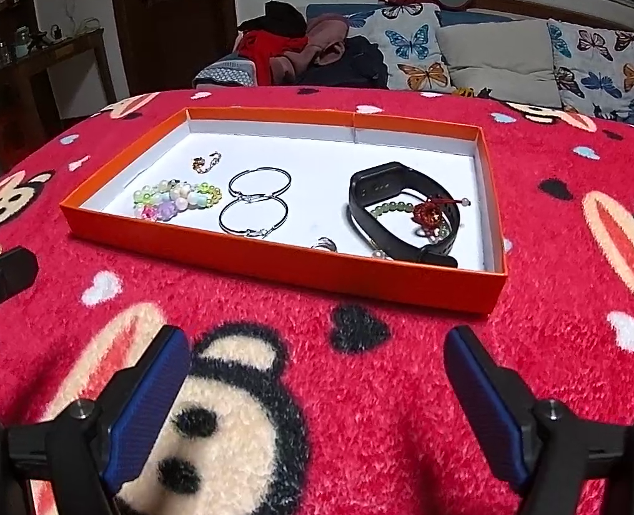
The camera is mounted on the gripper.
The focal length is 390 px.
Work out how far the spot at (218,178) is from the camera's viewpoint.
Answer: about 30.9 cm
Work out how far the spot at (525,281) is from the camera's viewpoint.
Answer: about 20.7 cm
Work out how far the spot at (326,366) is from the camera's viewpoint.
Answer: about 17.3 cm
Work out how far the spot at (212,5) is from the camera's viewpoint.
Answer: about 190.6 cm
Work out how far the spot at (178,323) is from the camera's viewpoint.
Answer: about 19.5 cm
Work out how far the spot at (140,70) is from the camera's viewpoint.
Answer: about 214.4 cm
